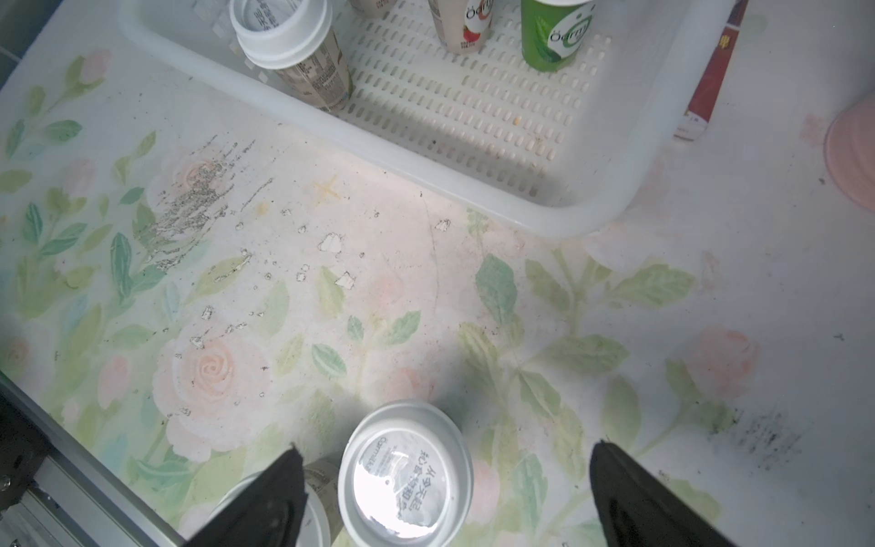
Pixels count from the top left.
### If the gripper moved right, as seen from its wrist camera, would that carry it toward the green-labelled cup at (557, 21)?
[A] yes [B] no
[A] yes

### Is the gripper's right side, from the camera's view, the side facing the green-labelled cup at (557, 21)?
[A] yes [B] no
[A] yes

